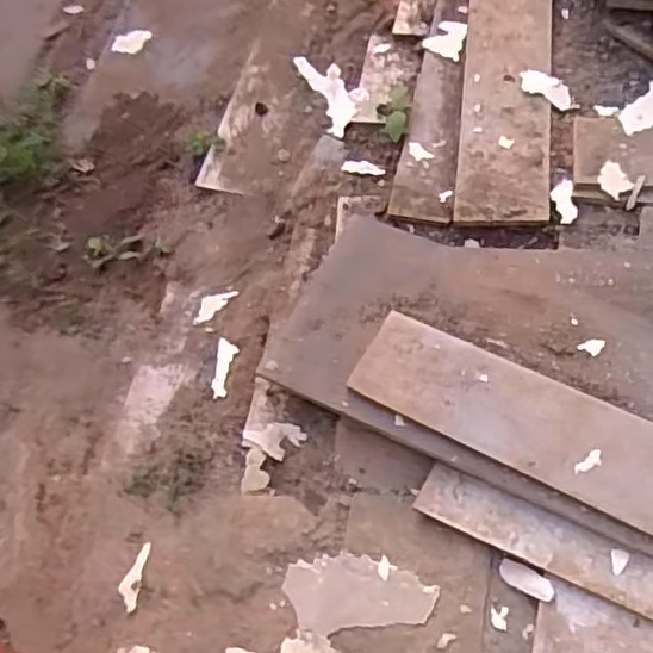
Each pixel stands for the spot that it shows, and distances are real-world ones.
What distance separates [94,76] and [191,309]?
11.84 inches

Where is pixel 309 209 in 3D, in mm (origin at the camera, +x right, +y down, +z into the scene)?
(-12, -100, 655)

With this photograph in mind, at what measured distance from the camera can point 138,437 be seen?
0.596 m

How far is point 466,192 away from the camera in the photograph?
598 millimetres

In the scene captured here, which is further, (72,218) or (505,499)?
(72,218)

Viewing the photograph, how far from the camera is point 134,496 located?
56.9 centimetres

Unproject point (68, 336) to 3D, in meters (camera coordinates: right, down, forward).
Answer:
(-0.210, 0.009, 0.653)

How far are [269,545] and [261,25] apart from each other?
1.778 ft

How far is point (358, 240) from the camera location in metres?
0.601

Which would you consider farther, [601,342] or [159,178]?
[159,178]

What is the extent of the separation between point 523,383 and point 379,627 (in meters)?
0.183

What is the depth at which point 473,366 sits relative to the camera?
50.5cm

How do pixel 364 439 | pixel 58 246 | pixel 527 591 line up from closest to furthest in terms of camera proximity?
pixel 527 591 → pixel 364 439 → pixel 58 246

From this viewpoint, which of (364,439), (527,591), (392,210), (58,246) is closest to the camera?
(527,591)

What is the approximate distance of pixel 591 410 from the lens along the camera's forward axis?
46.8 cm

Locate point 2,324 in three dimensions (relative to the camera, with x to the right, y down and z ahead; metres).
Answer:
(-0.266, 0.000, 0.665)

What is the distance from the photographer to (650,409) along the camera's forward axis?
0.466 metres

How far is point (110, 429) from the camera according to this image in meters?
0.602

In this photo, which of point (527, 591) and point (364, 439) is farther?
point (364, 439)

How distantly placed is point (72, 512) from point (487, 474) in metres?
0.304

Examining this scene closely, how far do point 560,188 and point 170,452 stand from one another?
1.193 feet

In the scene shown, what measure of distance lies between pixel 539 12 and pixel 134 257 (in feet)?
1.390

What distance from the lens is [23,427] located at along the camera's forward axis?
0.614 metres
